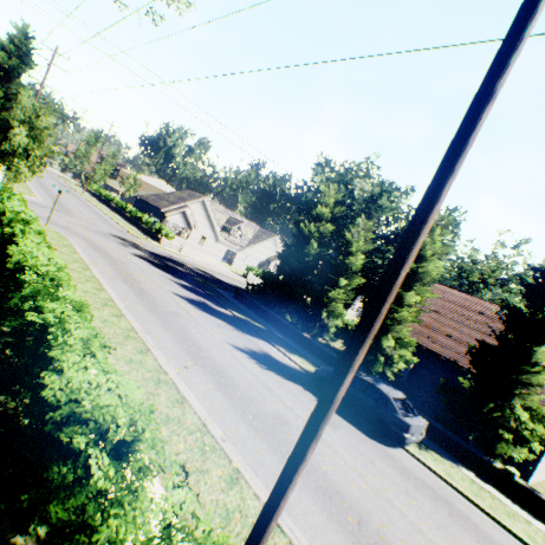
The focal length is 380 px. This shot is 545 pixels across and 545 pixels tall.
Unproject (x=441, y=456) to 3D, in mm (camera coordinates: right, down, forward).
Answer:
(6753, 7424, 15089)

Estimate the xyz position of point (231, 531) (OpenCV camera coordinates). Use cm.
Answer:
(-68, 424, 599)

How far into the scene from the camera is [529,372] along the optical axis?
641 inches

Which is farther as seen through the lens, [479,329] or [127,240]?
[127,240]

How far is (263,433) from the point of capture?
33.0ft

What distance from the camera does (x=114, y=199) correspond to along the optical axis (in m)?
57.7

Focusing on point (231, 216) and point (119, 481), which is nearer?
point (119, 481)

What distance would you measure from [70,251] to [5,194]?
4012 mm

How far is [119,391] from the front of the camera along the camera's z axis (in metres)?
5.09

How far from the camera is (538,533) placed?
12.1m

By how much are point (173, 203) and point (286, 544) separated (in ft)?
163

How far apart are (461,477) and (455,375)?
7748 mm

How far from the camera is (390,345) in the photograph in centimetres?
2053

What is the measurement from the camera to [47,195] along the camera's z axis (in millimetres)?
37503

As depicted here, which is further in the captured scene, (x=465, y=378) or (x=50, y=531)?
(x=465, y=378)

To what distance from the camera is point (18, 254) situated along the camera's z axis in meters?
9.51

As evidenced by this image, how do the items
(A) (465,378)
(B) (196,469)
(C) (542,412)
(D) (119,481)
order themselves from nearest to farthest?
(D) (119,481) → (B) (196,469) → (C) (542,412) → (A) (465,378)

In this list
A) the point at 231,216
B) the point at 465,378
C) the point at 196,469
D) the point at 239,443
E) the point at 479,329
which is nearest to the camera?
the point at 196,469

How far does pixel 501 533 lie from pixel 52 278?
1466cm

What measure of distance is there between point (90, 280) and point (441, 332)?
64.5 ft

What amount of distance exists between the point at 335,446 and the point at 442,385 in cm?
940

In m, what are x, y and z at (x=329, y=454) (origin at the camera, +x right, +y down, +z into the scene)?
(1.61, 5.25, 10.71)

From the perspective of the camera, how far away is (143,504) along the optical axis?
3386 millimetres
